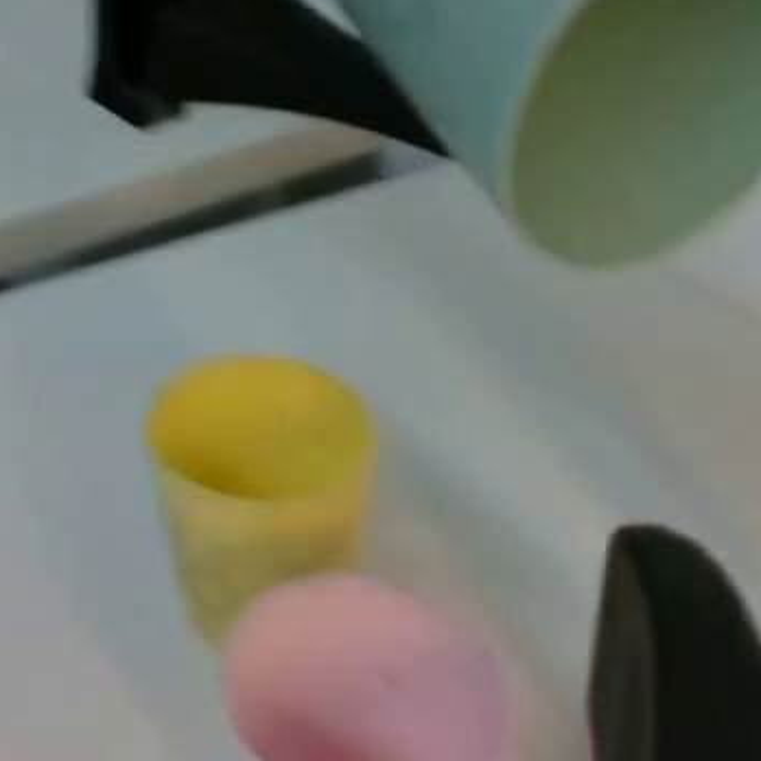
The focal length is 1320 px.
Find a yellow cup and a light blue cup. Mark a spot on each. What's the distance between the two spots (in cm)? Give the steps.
Yellow cup: at (261, 442), depth ≈ 48.5 cm
Light blue cup: at (604, 18), depth ≈ 25.5 cm
Offset across the image ≈ 12.8 cm
Depth offset = 48.5 − 25.5 = 23.0 cm
Total distance = √(offset across the image² + depth offset²) = √(12.8² + 23.0²) = 26.3 cm
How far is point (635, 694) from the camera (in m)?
0.096
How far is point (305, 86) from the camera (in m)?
0.293
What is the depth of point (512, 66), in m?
0.218
